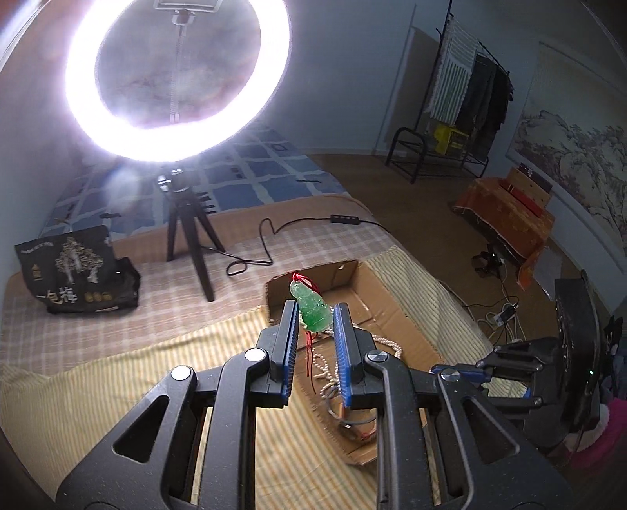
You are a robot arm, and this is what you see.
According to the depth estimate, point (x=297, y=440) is 0.22 m from the camera.
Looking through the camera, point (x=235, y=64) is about 0.20 m away.
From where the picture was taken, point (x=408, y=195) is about 1.59 m away.
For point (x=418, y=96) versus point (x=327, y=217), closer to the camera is point (x=327, y=217).
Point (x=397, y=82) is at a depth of 1.67 m.
